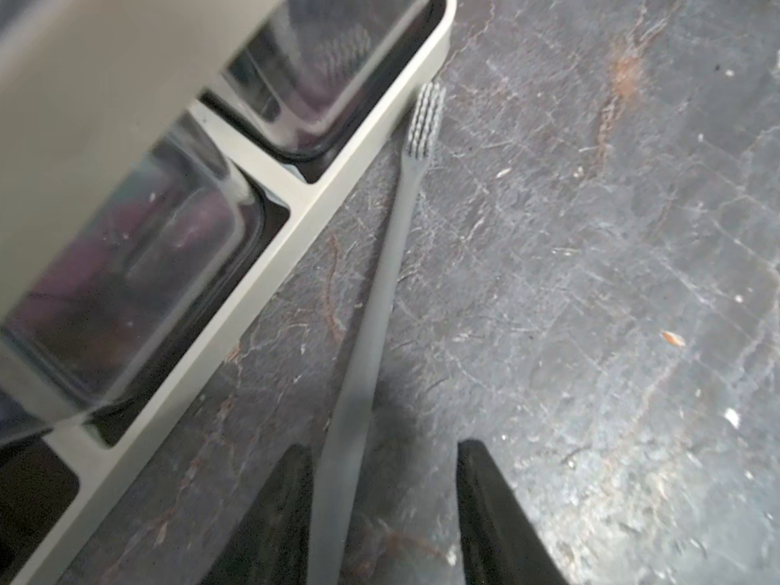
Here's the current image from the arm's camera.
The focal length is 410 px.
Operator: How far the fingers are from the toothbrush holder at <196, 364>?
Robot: 2.1 inches
